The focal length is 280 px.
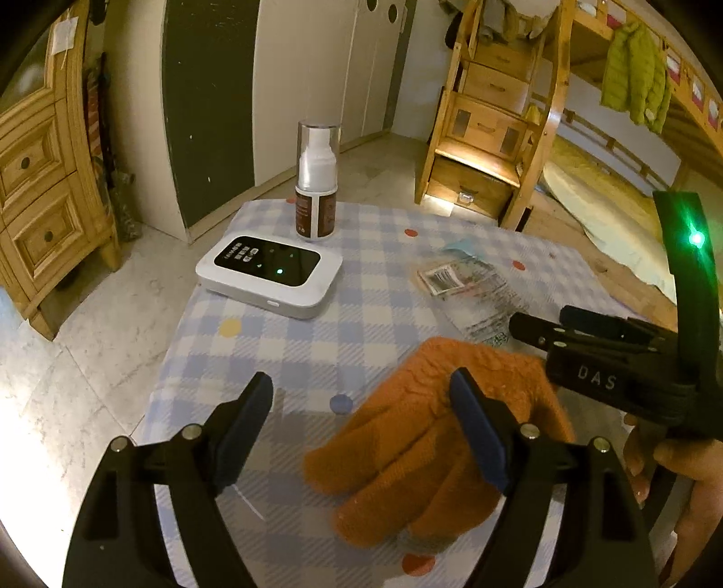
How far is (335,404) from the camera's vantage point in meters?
0.133

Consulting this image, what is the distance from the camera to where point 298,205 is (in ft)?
0.661

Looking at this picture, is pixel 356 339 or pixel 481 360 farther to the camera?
pixel 356 339

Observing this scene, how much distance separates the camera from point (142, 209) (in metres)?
0.806

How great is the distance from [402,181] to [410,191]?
0.382 ft

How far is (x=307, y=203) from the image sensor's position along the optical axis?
19.6cm

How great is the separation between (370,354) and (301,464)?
0.234 feet

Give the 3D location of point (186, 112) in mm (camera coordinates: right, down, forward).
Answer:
(-510, -566, 548)

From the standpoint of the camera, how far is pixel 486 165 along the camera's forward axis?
1.034 meters

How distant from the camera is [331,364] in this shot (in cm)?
14.8

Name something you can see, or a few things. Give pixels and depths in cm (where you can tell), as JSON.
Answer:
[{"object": "green light", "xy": [280, 271], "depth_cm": 16.8}, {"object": "wooden cabinet", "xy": [40, 190]}, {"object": "orange knit glove", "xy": [433, 434]}, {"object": "wrapper", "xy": [470, 294], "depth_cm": 20.1}, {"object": "spray bottle", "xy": [316, 180], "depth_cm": 18.6}]

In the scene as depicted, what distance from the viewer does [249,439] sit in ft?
0.274

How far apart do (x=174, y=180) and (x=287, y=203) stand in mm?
692

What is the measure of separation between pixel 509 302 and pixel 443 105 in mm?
1064

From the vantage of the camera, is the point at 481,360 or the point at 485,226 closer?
the point at 481,360

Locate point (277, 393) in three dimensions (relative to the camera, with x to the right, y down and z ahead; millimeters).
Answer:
(-42, 44, 132)

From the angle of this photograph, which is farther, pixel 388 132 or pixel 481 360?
pixel 388 132

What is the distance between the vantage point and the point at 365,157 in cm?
159.3
